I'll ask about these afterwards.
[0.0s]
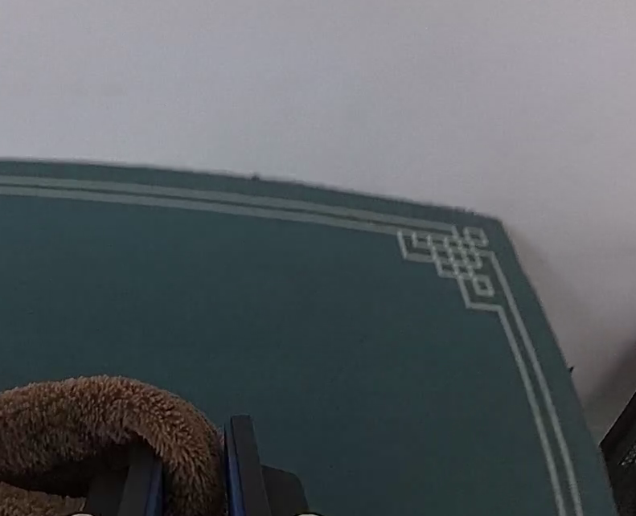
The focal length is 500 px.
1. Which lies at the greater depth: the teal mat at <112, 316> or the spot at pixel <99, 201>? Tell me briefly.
Probably the spot at pixel <99, 201>.
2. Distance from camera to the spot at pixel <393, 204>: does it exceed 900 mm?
no
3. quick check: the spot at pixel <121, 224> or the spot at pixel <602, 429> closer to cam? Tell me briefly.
The spot at pixel <121, 224>, it seems.
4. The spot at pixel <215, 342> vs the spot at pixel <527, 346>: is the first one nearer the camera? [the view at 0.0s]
yes
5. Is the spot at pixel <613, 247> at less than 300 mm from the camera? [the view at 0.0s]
no
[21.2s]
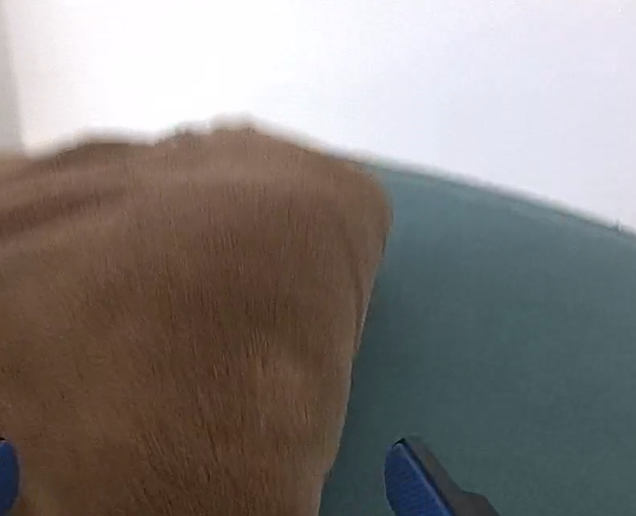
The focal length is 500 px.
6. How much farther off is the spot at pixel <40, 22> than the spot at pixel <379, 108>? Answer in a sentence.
My estimate is 90 mm.
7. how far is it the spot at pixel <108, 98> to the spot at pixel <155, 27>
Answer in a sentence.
They're about 156 mm apart.
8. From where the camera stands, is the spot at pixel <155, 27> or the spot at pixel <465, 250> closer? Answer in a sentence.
The spot at pixel <465, 250> is closest.
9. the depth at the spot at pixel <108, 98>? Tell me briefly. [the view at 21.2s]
Roughly 708 mm.
